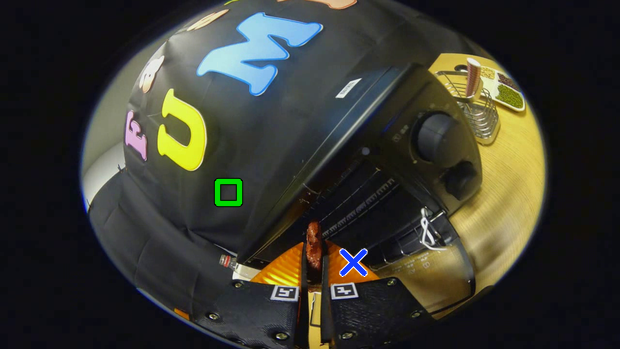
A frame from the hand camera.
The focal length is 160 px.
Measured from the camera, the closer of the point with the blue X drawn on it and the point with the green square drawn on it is the point with the blue X drawn on it.
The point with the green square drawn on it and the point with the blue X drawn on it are 0.56 meters apart.
